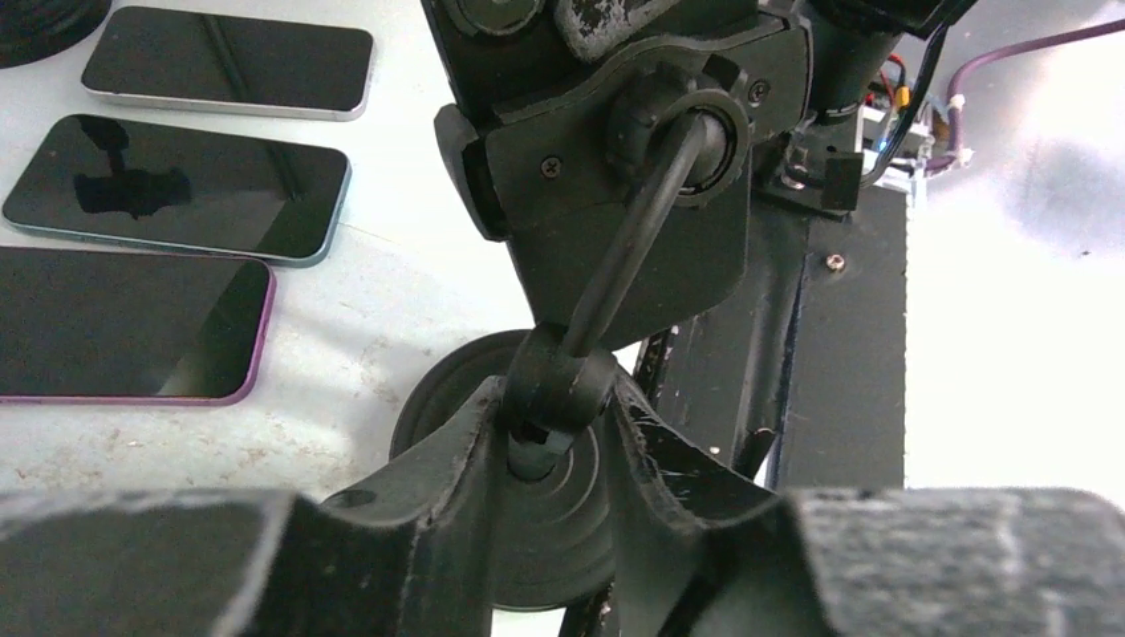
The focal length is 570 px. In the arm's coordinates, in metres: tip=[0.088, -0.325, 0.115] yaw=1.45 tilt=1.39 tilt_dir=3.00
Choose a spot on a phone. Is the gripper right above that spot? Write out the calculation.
Phone: at (181, 60)
Spot straight below the gripper: (557, 387)
Gap right in the picture ≈ -0.206 m
Gap up in the picture ≈ 0.226 m
Picture right, in the arm's axes = (cos(yaw), sin(yaw)) = (cos(1.45), sin(1.45)) = (0.121, 0.993)
Picture up, in the arm's axes = (-sin(yaw), cos(yaw)) = (-0.993, 0.121)
Move = gap right × picture right + gap up × picture up = -0.206 × (0.121, 0.993) + 0.226 × (-0.993, 0.121) = (-0.249, -0.177) m
New position = tip + move = (0.088, -0.325) + (-0.249, -0.177) = (-0.161, -0.502) m
Length of the move = √((-0.249)² + (-0.177)²) = 0.305 m
Lined up (within 0.02 m)? 0.305 ≥ 0.02, so no
